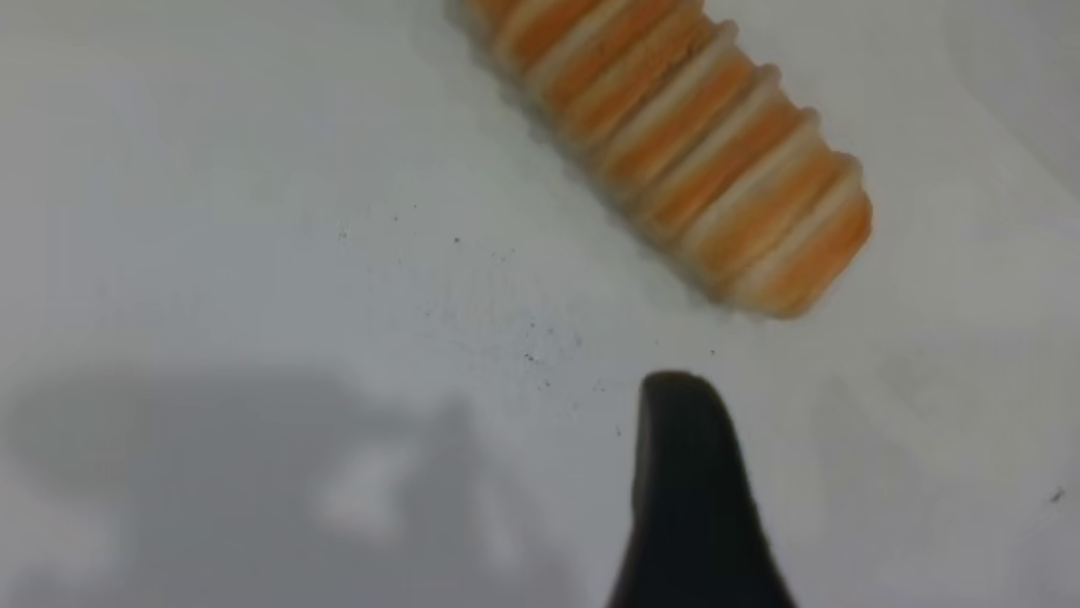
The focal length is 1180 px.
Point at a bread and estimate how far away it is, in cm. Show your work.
Pixel: (686, 130)
Opposite edges: (590, 175), (735, 43)
Span in the image = sqrt((735 - 590)**2 + (175 - 43)**2) = 196 px
Physical span ~ 5.3 cm
Distance from the camera = focal length * physical span / span in the image = 1180 * 5.3 / 196 = 31.9 cm
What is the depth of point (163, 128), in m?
0.326
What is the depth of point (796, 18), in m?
0.374
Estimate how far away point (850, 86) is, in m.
0.372
